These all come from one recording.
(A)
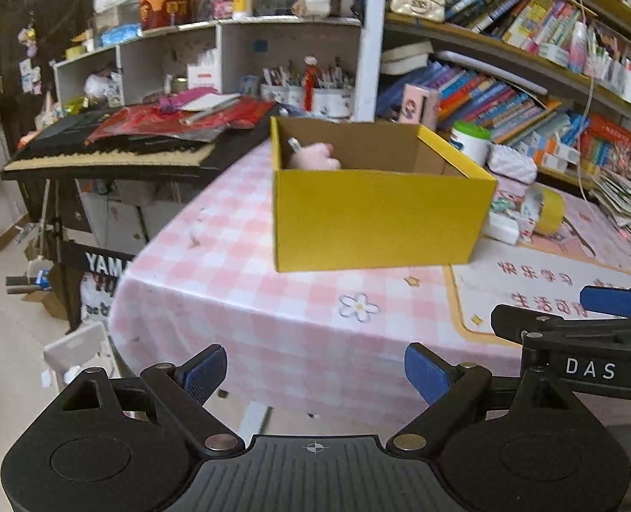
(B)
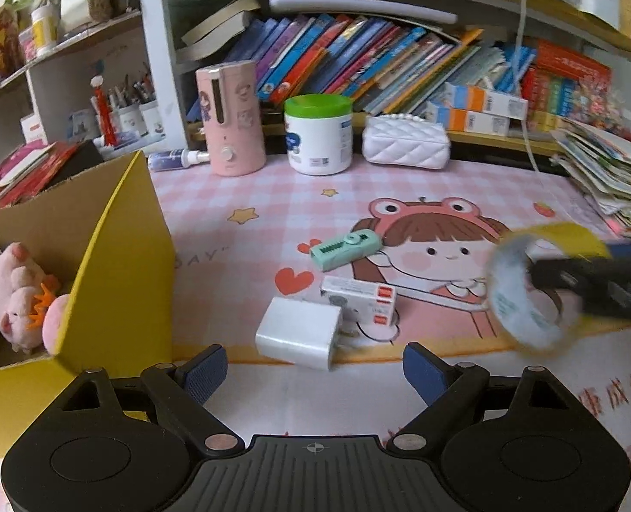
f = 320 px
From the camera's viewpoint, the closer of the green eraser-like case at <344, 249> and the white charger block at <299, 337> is the white charger block.
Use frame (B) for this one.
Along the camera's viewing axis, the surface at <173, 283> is 279 mm out.
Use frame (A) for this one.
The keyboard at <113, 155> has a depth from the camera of 606 mm.
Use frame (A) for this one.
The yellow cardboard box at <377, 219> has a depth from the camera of 313 mm.
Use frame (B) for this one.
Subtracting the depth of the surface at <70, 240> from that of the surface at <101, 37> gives 254 mm.
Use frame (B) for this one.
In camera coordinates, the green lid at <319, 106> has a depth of 369 mm.
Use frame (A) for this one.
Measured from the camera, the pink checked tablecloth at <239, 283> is 323 mm away.
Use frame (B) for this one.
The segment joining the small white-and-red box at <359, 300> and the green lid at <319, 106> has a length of 262 mm.
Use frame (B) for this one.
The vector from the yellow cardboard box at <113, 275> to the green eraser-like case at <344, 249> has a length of 190 mm.
